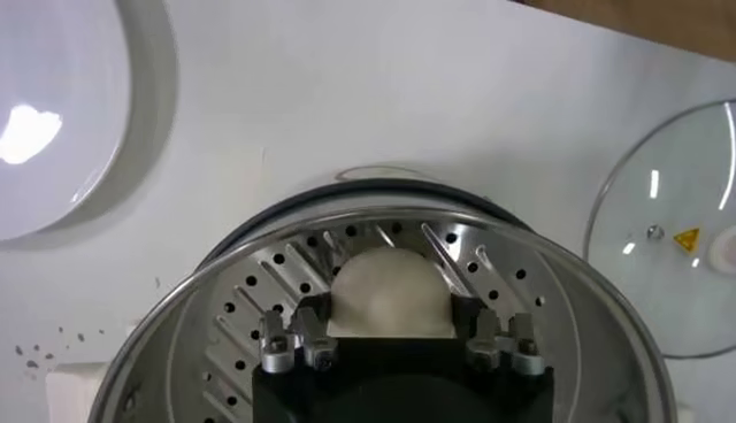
[INFO] the surface at column 46, row 272 distance from lens: 37 centimetres
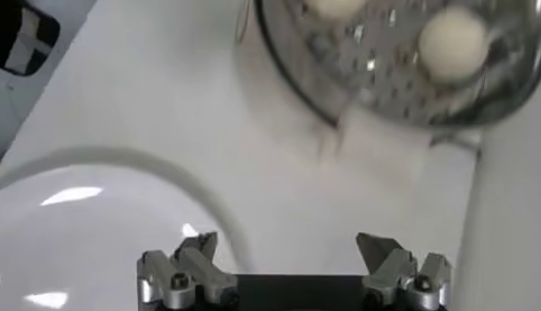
[INFO] the steamer at column 492, row 91 distance from lens: 38 centimetres
